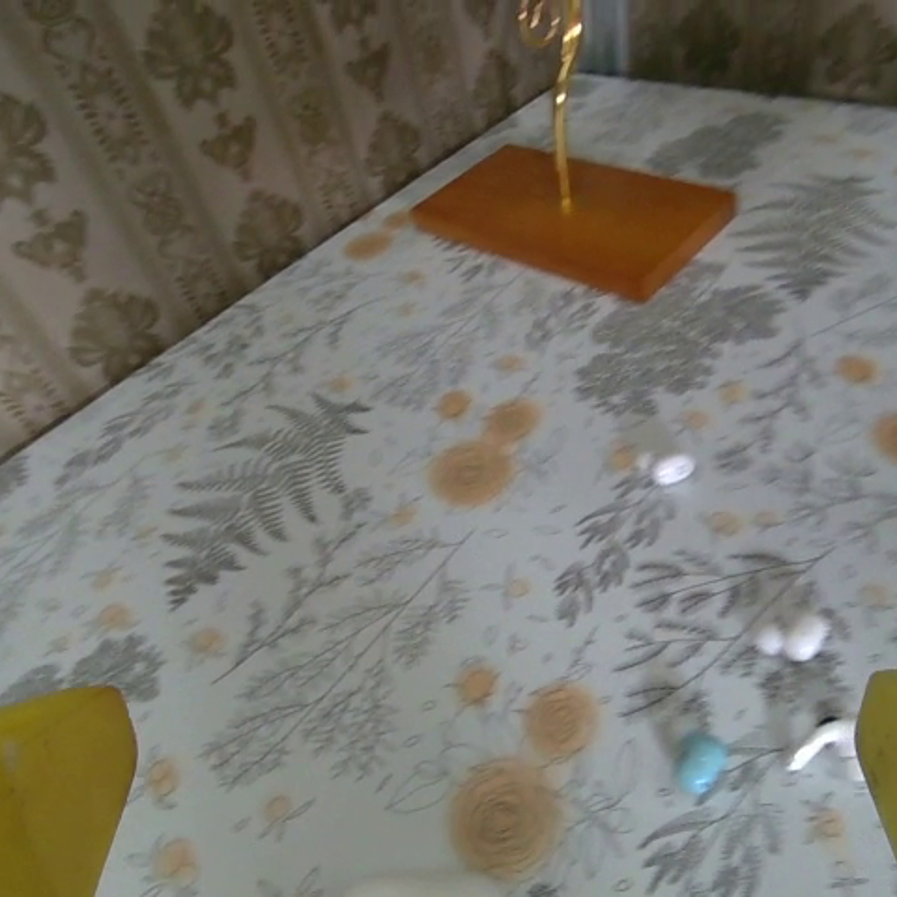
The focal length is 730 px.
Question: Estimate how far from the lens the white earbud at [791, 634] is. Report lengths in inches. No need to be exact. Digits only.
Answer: 11

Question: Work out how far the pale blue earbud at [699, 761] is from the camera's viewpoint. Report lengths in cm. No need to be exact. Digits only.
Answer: 25

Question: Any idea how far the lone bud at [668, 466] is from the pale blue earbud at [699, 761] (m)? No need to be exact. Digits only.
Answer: 0.14

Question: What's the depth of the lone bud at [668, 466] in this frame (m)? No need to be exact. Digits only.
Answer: 0.35

